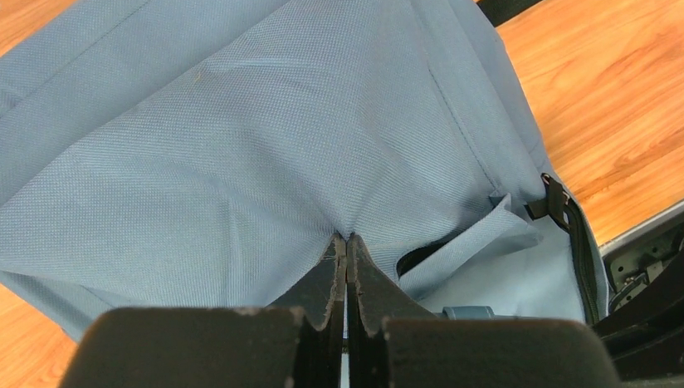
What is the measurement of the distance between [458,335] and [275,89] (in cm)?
13.5

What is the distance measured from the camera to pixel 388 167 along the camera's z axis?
0.157 metres

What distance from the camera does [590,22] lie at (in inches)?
11.42

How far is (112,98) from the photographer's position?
18.1cm

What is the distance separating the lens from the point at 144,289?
16.1 centimetres

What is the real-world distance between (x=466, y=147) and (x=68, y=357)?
363mm

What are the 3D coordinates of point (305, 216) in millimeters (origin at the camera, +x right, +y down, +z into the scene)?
(-16, 10, 155)

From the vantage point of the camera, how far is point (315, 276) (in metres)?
0.097

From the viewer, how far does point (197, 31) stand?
0.584ft

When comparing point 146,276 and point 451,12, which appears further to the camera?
point 451,12

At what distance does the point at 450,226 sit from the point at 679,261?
0.097 metres

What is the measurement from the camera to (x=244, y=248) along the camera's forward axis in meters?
0.163

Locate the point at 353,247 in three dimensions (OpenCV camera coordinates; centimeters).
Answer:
(0.4, 1.8, 12.3)

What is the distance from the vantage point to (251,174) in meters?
0.154

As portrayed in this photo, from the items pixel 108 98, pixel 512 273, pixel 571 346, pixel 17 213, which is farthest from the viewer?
pixel 512 273

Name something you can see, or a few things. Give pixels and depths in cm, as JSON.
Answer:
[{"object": "student bag", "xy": [241, 135], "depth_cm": 15.0}, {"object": "black zip", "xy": [581, 260], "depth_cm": 23.7}]

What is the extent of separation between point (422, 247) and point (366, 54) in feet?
0.303

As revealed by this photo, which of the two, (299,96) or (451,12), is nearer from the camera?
(299,96)
